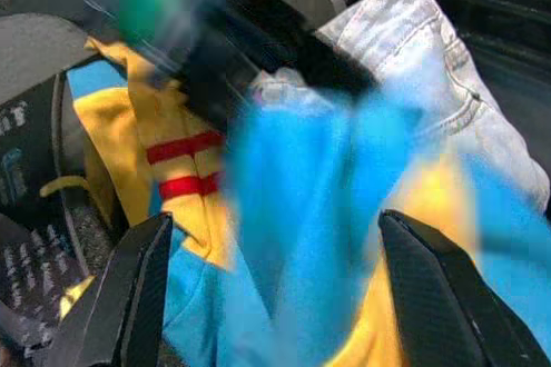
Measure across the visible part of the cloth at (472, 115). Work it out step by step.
Physical size ≈ 15.0 cm
Endpoints: (362, 0), (549, 195)
Apparent size = sqrt((549 - 362)^2 + (195 - 0)^2) = 270 px
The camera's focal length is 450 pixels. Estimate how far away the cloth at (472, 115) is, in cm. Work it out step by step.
Distance = focal length * physical size / apparent size = 450 * 15.0 / 270 = 25.0 cm
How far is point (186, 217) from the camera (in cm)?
25.3
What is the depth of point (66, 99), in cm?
31.9
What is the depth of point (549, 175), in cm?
29.0
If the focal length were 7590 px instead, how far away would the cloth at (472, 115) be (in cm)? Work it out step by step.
Distance = focal length * physical size / apparent size = 7590 * 15.0 / 270 = 421.7 cm
